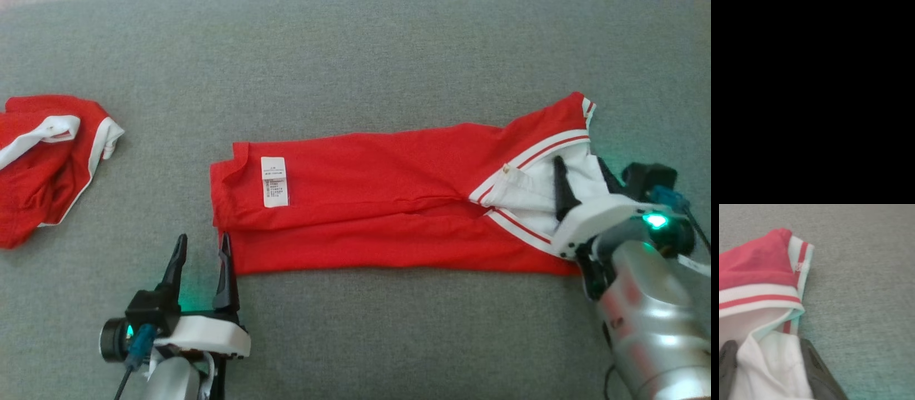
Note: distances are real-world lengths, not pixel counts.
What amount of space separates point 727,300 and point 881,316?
3.15 inches

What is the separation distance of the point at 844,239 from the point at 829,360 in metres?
0.100

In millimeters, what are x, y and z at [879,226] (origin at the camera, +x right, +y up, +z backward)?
(46, 57, -177)

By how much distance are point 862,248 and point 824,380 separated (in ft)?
0.350

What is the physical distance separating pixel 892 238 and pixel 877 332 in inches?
3.45

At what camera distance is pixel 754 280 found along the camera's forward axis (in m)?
0.097

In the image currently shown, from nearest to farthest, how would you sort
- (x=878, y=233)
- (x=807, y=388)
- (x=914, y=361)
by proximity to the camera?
(x=807, y=388) < (x=914, y=361) < (x=878, y=233)

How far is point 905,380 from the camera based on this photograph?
9.2 cm

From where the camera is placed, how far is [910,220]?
0.187 meters

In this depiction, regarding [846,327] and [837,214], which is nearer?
[846,327]

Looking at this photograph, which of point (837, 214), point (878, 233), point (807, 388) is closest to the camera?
point (807, 388)

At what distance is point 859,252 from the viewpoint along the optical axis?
0.495 ft

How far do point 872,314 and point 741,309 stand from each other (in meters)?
0.069

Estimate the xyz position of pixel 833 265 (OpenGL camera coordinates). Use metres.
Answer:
(0.010, 0.024, -0.139)

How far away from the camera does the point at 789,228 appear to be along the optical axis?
171 mm

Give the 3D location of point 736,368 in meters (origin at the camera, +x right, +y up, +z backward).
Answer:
(-0.036, -0.031, -0.082)

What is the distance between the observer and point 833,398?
0.232 ft

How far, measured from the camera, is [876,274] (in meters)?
0.137

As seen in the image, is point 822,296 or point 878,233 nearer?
point 822,296

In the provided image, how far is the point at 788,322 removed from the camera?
0.101 meters

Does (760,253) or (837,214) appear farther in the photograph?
(837,214)

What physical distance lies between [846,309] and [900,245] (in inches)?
2.93

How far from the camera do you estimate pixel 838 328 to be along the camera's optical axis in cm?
10.5
